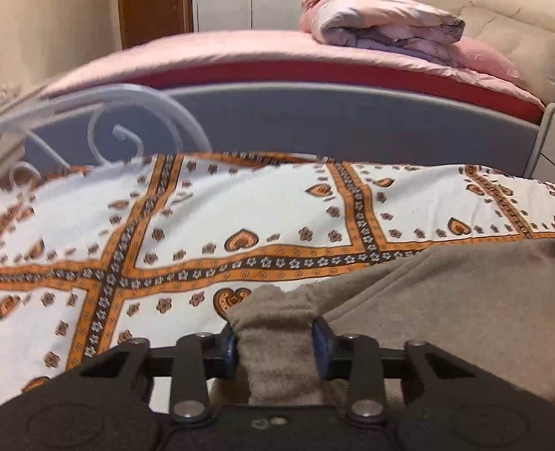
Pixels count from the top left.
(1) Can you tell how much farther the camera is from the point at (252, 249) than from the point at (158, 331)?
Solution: 5.3 cm.
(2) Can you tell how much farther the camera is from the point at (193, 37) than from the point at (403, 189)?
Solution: 106.8 cm.
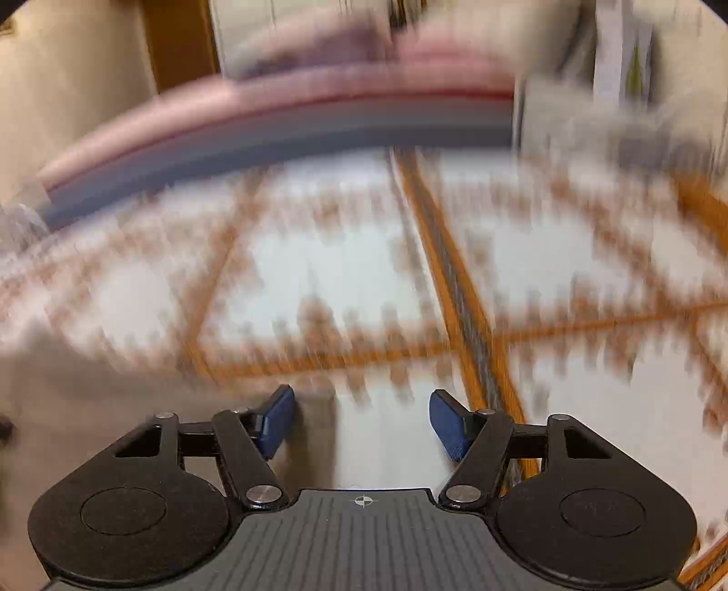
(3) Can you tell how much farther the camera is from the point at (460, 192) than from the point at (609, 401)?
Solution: 19.6 cm.
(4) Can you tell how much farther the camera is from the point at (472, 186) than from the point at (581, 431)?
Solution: 29.2 cm.
